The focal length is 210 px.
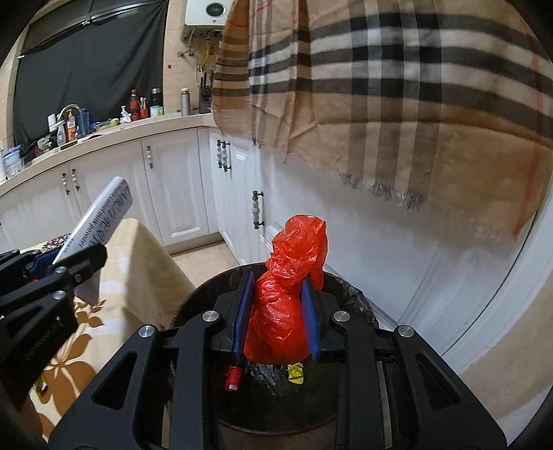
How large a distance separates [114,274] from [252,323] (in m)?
0.224

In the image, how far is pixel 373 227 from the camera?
29.2 centimetres

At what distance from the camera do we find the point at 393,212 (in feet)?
0.835

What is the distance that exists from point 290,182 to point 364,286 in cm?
26.5

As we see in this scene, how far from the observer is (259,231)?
0.687m

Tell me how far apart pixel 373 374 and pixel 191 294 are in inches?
11.85

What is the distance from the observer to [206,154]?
3.420 feet

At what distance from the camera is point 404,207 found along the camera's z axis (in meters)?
0.237

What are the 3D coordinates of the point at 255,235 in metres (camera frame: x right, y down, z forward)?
(-0.077, 0.043, 0.726)

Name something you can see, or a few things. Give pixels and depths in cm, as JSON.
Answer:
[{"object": "red bag", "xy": [283, 304], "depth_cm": 10.6}, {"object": "bin", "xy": [359, 304], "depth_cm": 27.9}]

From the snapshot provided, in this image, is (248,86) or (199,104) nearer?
(248,86)

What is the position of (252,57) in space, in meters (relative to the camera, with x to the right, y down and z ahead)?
(-0.054, -0.352, 0.352)

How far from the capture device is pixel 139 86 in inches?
42.42

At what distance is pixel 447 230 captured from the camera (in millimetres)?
188

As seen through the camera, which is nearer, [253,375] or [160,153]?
[253,375]

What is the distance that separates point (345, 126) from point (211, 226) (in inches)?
45.81

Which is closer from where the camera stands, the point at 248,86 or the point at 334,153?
the point at 334,153

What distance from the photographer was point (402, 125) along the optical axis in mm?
166
